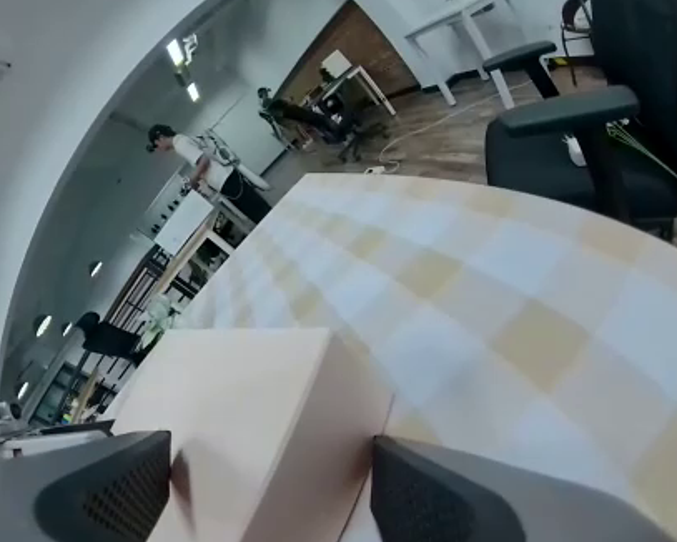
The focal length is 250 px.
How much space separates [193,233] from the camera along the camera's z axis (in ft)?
6.495

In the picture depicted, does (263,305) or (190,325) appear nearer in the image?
(263,305)

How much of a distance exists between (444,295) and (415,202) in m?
0.101

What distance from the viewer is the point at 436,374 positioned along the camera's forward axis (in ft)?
0.365

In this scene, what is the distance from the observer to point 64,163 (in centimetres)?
134.2

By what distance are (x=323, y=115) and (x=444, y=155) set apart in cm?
134.0

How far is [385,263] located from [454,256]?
49mm

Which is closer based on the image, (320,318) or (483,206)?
(483,206)

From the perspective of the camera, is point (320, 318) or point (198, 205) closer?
point (320, 318)

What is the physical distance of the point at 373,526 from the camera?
0.238 feet

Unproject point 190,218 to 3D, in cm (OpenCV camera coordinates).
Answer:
(-122.8, -49.1, 190.0)

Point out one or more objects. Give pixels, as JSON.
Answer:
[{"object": "thick beige box", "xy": [230, 441]}]

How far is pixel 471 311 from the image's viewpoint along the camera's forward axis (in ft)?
0.401

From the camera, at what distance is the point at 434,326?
129mm

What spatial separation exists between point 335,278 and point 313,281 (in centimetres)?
2.7

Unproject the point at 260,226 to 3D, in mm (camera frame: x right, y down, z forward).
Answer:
(-151, -91, 483)

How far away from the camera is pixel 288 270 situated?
278 millimetres

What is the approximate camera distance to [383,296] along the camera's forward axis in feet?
0.542
